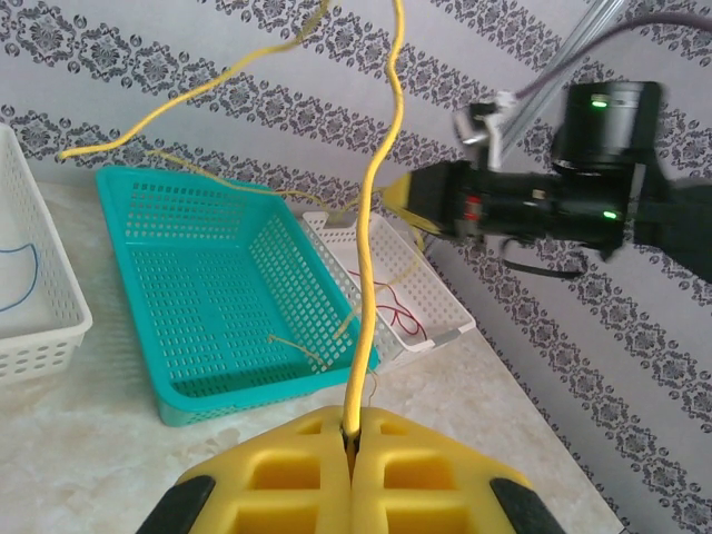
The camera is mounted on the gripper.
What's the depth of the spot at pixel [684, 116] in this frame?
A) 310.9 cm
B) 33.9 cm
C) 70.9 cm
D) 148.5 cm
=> C) 70.9 cm
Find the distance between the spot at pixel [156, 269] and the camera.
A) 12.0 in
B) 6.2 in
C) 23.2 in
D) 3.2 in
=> C) 23.2 in
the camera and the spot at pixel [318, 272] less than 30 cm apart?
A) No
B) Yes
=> A) No
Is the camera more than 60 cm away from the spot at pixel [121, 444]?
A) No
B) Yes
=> A) No
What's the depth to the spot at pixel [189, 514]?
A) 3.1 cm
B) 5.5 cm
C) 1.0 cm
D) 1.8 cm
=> B) 5.5 cm
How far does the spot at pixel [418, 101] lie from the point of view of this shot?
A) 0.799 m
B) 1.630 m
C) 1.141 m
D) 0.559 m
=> A) 0.799 m
